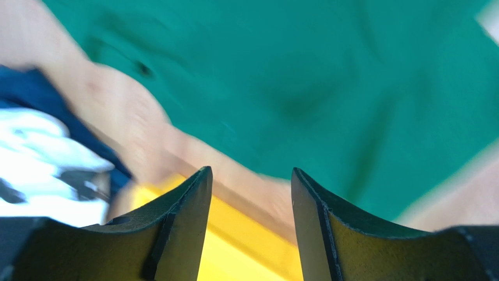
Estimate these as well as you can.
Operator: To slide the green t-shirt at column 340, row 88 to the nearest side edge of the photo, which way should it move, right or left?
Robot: Right
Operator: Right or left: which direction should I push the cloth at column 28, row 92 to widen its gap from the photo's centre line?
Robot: Left
